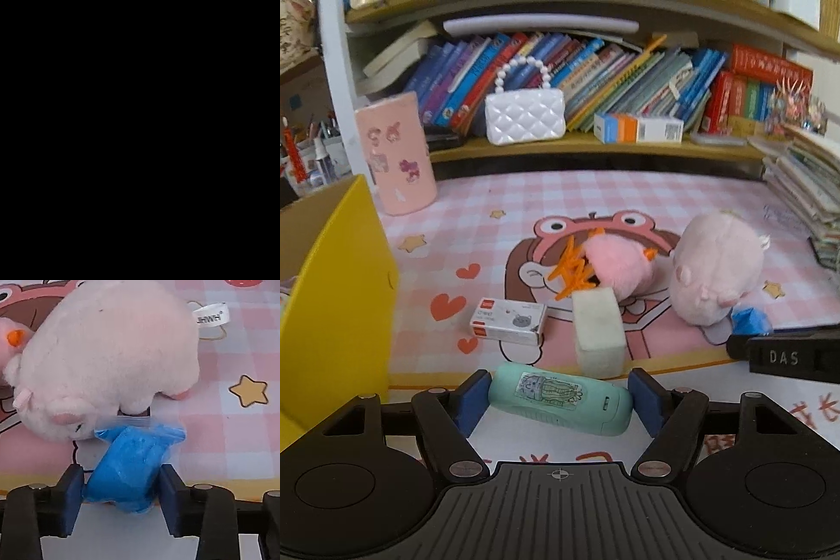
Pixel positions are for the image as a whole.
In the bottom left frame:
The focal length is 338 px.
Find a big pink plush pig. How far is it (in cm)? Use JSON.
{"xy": [113, 363], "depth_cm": 15.2}
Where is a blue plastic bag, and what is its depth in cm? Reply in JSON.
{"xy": [131, 457], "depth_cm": 13.3}
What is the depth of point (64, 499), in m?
0.098
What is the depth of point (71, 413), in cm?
15.1
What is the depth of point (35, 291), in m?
0.302
